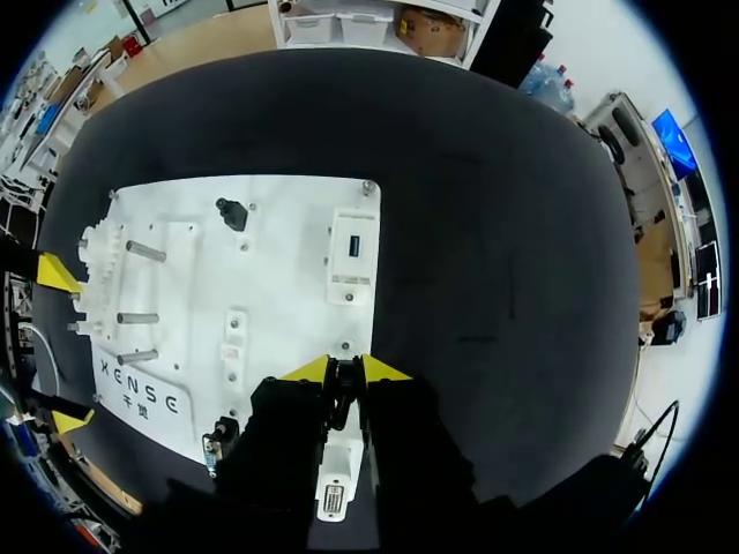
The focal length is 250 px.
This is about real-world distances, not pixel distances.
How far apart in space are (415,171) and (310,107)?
118 millimetres

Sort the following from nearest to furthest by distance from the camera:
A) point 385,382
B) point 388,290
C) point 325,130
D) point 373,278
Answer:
1. point 385,382
2. point 373,278
3. point 388,290
4. point 325,130

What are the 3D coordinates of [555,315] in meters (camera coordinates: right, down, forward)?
(0.183, 0.042, 0.167)

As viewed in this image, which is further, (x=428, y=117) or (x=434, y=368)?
(x=428, y=117)

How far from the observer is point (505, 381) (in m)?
0.157

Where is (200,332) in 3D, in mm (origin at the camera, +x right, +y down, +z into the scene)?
(-115, 46, 150)

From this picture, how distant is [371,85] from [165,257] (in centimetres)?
25.1

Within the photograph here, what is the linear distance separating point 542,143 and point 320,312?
30.7 centimetres

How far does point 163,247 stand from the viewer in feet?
0.506

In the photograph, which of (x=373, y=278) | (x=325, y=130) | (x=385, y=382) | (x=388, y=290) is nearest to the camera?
(x=385, y=382)

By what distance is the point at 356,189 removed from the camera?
17.2cm

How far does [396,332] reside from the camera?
161mm

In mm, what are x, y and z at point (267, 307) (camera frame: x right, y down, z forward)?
(-60, 25, 155)

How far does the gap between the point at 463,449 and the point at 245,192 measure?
27.3cm

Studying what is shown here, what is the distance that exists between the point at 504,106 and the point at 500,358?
0.281 meters

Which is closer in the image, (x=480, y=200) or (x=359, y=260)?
(x=359, y=260)

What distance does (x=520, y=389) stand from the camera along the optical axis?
0.156m

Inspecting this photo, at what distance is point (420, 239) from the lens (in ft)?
0.567

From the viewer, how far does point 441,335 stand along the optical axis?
0.532 feet

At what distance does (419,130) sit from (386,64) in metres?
0.121

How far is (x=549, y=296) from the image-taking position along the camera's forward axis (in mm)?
169

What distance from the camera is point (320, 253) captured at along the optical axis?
163mm

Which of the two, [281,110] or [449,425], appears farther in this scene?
[281,110]
